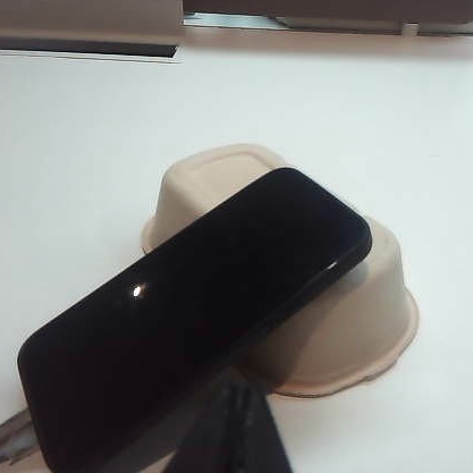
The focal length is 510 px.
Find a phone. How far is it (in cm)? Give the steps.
Pixel: (194, 313)
Endpoints: (34, 426), (328, 192)
Size in the image = √((328 − 34)² + (426 − 192)²) = 376 px
Real size ≈ 15.9 cm
Depth = focal length × real size / size in the image = 510 × 15.9 / 376 = 21.6 cm
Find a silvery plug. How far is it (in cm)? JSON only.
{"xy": [7, 442], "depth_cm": 20.9}
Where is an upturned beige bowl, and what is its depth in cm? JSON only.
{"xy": [363, 313], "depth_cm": 24.9}
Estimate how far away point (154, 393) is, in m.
0.203
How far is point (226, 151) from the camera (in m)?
0.342
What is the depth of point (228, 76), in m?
0.587
